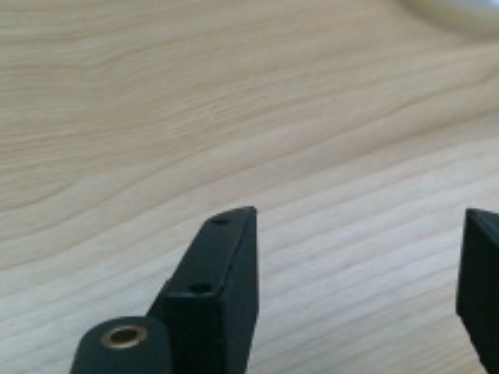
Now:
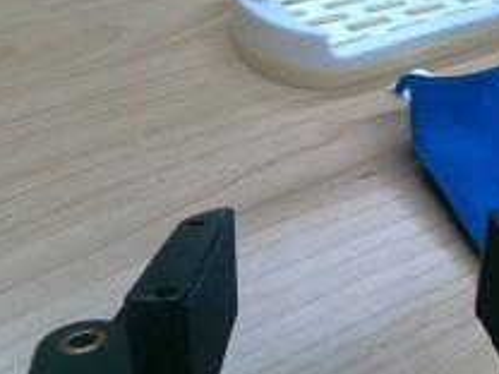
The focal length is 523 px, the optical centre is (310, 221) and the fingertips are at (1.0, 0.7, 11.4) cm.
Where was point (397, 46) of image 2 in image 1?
out of view
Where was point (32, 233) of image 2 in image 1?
[229, 135]
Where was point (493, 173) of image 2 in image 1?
out of view
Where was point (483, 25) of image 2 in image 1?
out of view
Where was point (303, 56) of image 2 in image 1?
out of view
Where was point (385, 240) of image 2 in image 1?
out of view
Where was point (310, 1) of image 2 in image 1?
out of view
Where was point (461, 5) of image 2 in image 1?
out of view
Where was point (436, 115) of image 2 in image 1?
out of view
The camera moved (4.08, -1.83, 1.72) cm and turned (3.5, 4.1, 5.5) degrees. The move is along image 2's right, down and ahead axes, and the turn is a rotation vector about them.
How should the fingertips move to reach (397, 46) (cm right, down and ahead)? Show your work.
Match in image 1: out of view, so can't triangulate
Depth: about 21.2 cm
Right of the camera = (x - centre x) * depth / focal length = (397 - 310) * 21.2 / 523 = 3.5 cm
Down from the camera = (y - centre y) * depth / focal length = (46 - 221) * 21.2 / 523 = -7.1 cm
From the fingertips = (right, down, depth) - fingertips = (3.5, -7.1, 21.2) - (1.0, 0.7, 11.4) = (2.5, -7.8, 9.8) cm
Between the fingers? no
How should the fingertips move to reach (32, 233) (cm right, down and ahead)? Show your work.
Match in image 1: (229, 135)
Lens distortion: small
Without the rotation = (229, 135) rotated by (-3.5, -4.1, -5.5) degrees = (185, 176)
Disparity in x = 185 - 32 = 153 px
Pixels from centre = 185 - 310 = -125 px
Depth = (focal length * move right - pixels from centre * move ahead) / disparity = (523 * 4.08 - (-125) * 1.72) / 153 = (2133.84 - (-215)) / 153 = 2348.84 / 153 = 15.4 cm
Right of the camera = (x - centre x) * depth / focal length = (32 - 310) * 15.4 / 523 = -8.2 cm
Down from the camera = (y - centre y) * depth / focal length = (233 - 221) * 15.4 / 523 = 0.4 cm
From the fingertips = (right, down, depth) - fingertips = (-8.2, 0.4, 15.4) - (1.0, 0.7, 11.4) = (-9.2, -0.3, 4.0) cm
Between the fingers? no
